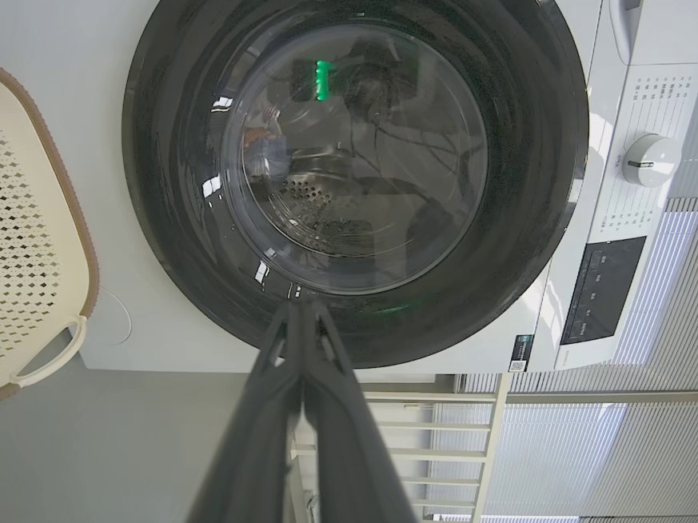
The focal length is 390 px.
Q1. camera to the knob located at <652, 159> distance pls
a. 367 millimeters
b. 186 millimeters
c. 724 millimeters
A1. a.

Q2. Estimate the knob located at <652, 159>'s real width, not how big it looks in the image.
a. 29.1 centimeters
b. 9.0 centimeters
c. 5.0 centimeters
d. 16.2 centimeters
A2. c.

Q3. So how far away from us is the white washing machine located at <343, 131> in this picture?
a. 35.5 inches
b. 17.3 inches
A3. b.

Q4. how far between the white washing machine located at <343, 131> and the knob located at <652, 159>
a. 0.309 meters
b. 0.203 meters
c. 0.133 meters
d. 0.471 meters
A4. a.

